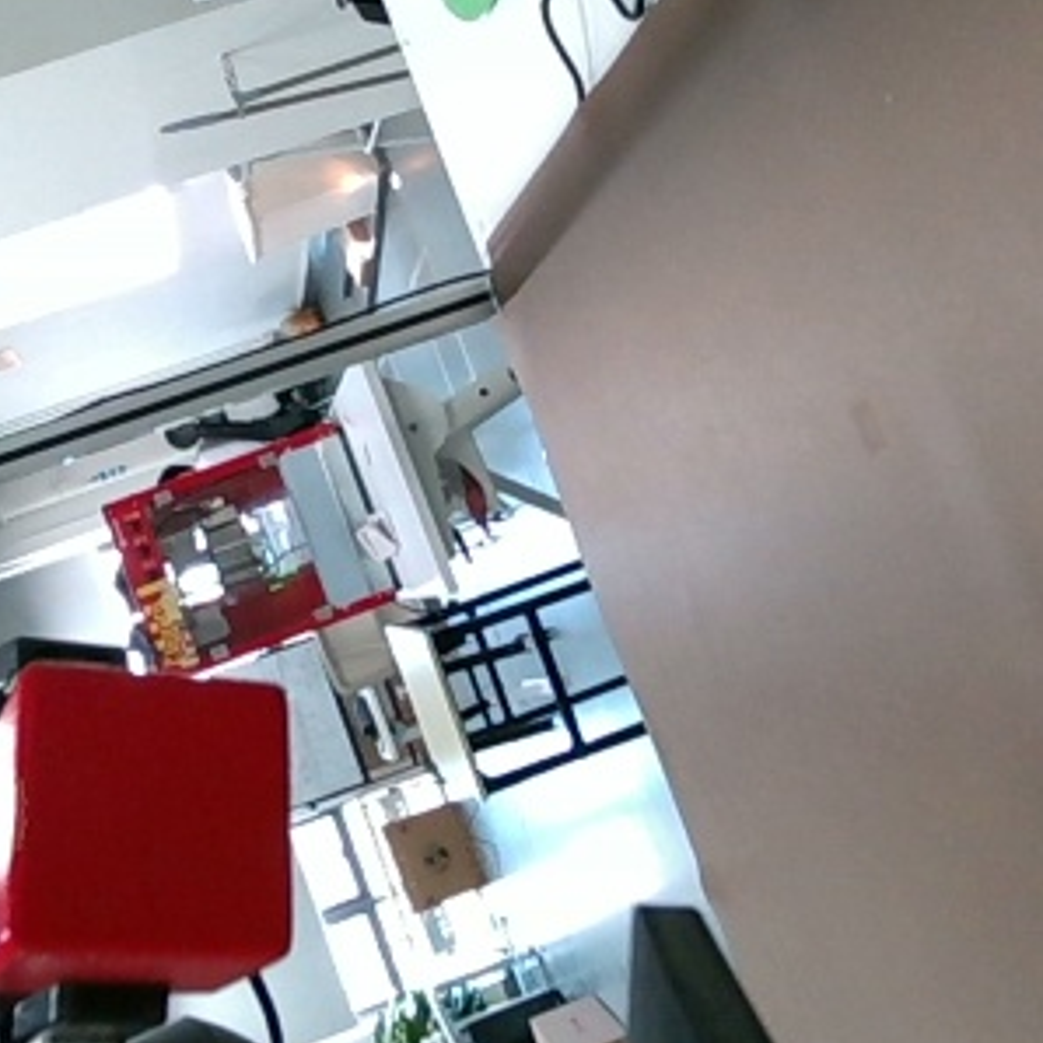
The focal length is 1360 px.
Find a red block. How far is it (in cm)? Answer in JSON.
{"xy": [131, 848], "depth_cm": 20.3}
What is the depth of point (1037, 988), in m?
0.766
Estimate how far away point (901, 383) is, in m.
0.698
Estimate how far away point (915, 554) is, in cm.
74.0
